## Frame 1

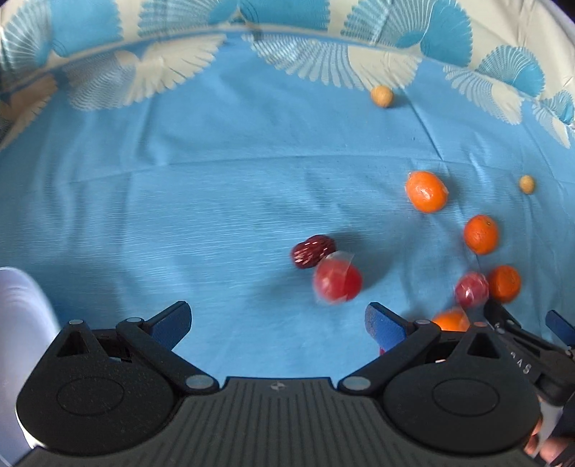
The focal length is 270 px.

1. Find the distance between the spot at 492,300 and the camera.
17.6 cm.
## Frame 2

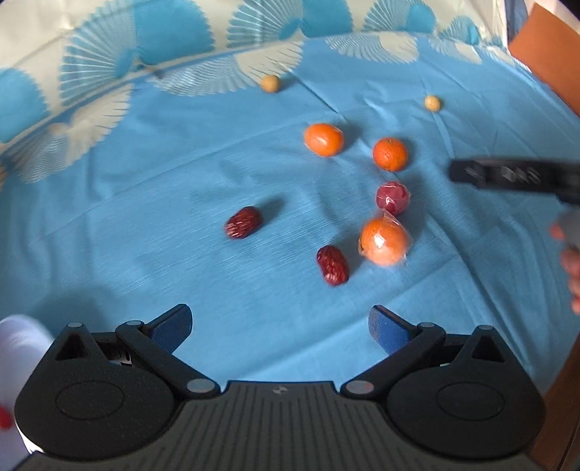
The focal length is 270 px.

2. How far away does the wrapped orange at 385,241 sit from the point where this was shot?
19.3 cm.
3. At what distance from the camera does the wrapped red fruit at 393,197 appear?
22.2 cm.
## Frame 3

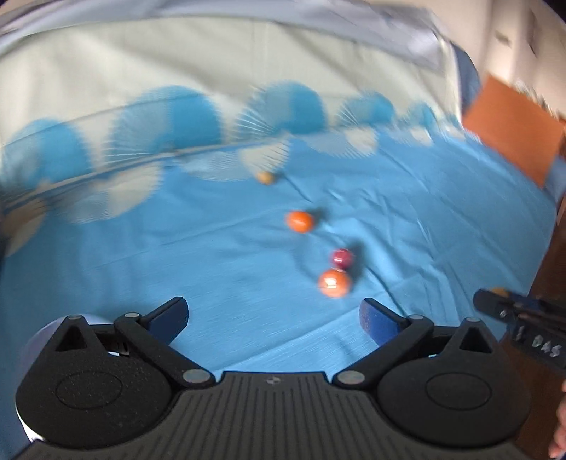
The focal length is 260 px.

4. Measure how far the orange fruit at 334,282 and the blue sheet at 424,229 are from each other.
25.2 cm.
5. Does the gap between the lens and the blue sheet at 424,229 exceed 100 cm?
No.
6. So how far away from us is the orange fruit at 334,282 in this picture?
33.2 cm.
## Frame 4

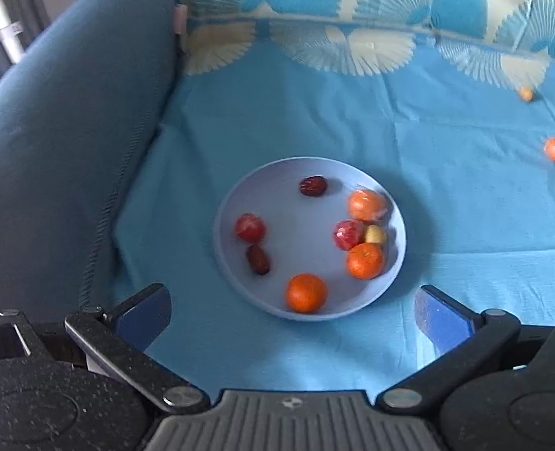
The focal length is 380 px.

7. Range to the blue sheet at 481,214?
41.2 cm.
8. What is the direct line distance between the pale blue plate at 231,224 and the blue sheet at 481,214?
30.0 cm.
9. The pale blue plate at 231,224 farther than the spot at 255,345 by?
5.6 cm.
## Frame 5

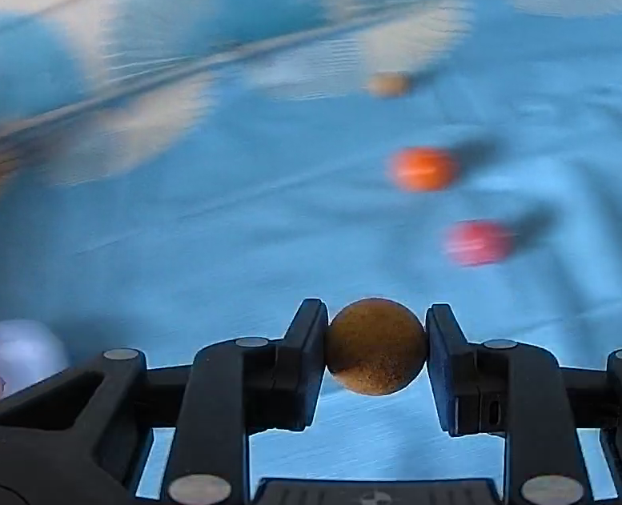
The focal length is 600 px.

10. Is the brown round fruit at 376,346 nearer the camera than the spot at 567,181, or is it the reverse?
The brown round fruit at 376,346.
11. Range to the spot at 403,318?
13.1 cm.
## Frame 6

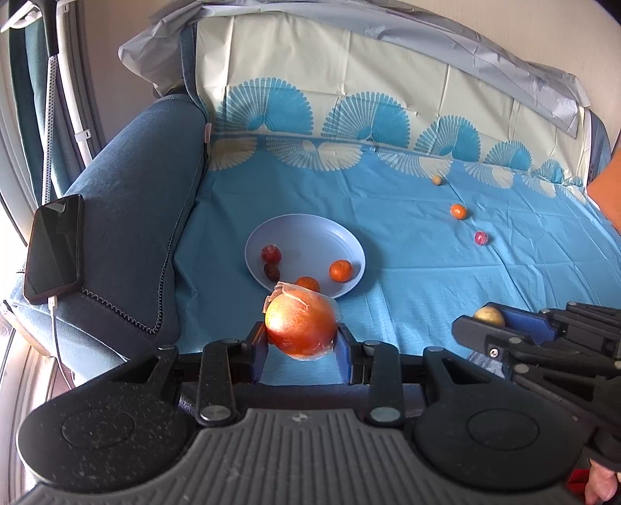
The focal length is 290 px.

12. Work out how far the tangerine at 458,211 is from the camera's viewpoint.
61.3 cm.
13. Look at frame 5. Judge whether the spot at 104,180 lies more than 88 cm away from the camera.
No.
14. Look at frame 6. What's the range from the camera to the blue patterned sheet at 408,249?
53.4 cm.
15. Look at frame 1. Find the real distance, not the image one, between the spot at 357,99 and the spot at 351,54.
10.7 cm.
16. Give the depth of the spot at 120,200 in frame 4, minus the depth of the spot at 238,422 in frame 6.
35.2 cm.
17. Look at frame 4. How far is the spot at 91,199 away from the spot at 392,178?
35.2 cm.
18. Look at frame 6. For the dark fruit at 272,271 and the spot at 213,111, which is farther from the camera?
The spot at 213,111.
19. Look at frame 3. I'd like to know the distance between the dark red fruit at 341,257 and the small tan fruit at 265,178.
22.6 cm.
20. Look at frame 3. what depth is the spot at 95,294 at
31.6 cm.
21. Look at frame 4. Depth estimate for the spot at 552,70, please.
56.9 cm.
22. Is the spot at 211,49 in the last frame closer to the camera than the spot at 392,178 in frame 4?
No.
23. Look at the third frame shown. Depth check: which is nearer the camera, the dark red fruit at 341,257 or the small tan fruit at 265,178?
The dark red fruit.
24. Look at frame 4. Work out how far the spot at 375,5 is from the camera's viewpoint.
57.1 cm.
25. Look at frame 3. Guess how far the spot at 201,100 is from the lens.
50.0 cm.
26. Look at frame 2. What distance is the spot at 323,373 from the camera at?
17.0 cm.
